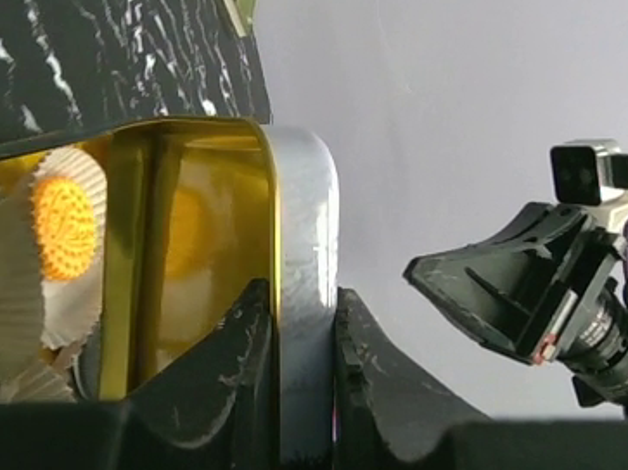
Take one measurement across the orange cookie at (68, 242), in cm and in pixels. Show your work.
Real size ≈ 4.7 cm
Endpoints: (55, 179), (76, 277)
Size in the image = √((76 - 55)² + (277 - 179)²) = 100 px
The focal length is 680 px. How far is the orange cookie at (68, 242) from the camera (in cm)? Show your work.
Distance = focal length · real size / size in the image = 680 · 4.7 / 100 = 32.0 cm
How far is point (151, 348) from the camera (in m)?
0.182
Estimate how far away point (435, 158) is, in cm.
77.9
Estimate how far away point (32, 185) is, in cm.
28.9
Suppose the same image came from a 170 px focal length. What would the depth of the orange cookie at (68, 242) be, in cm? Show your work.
Distance = focal length · real size / size in the image = 170 · 4.7 / 100 = 8.0 cm
